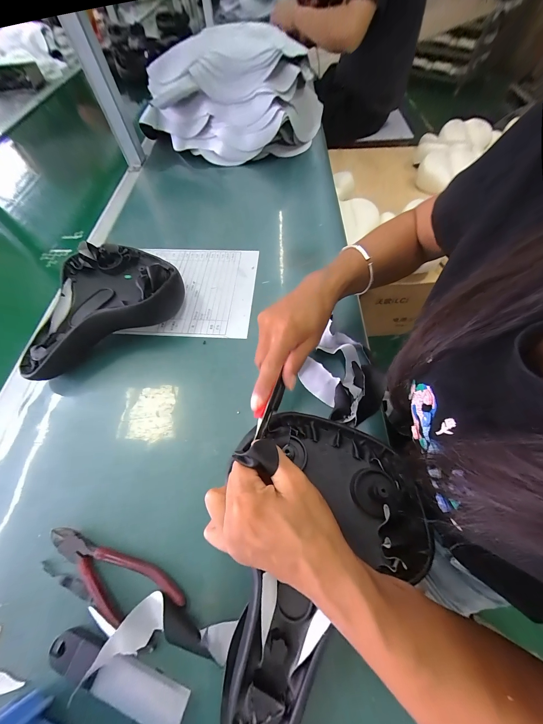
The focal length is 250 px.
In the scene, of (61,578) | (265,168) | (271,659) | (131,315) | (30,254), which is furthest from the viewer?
(30,254)

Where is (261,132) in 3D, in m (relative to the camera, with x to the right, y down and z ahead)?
(-0.024, -0.564, 0.620)

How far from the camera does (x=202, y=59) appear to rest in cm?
53.9

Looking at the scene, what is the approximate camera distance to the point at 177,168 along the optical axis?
28.82 inches

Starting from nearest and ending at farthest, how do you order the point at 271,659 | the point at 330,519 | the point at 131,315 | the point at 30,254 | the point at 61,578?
the point at 330,519 < the point at 271,659 < the point at 61,578 < the point at 131,315 < the point at 30,254

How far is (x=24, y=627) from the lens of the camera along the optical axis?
0.795 ft

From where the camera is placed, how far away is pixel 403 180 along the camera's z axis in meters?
1.086

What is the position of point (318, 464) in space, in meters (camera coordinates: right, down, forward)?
(0.049, 0.107, 0.263)

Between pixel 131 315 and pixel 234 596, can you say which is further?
pixel 131 315

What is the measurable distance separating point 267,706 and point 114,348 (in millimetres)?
423

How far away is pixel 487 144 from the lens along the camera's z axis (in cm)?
110.8

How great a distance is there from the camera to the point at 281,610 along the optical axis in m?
0.209

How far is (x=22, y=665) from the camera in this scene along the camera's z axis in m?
0.229

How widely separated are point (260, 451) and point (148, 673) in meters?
0.225

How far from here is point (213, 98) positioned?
0.596 meters

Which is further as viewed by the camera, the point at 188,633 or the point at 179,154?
the point at 179,154

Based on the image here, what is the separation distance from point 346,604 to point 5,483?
1.271 feet

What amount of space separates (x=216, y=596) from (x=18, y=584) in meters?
0.204

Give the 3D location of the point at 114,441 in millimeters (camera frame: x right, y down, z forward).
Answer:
(-203, 103, 326)

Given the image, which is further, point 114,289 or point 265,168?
point 265,168

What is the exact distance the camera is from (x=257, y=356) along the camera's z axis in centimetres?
27.2

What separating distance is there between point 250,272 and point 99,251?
9.68 inches

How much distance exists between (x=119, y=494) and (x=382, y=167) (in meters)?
1.441
